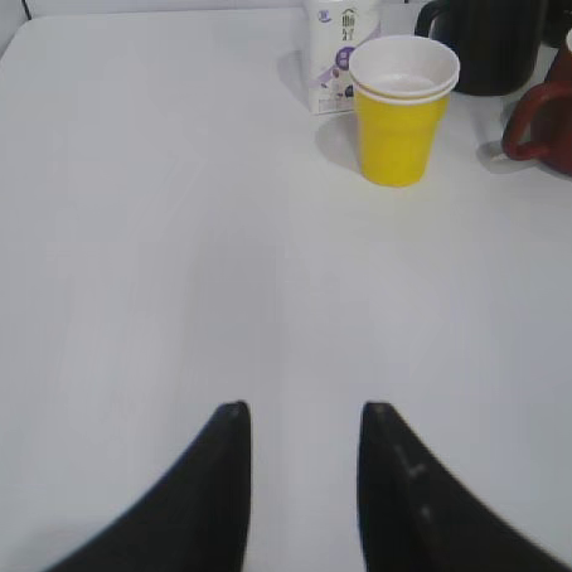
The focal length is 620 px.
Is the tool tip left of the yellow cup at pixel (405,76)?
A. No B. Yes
B

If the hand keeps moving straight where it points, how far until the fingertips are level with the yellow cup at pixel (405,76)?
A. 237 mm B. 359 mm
B

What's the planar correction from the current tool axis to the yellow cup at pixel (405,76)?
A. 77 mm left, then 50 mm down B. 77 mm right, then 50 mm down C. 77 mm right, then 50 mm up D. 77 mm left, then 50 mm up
C

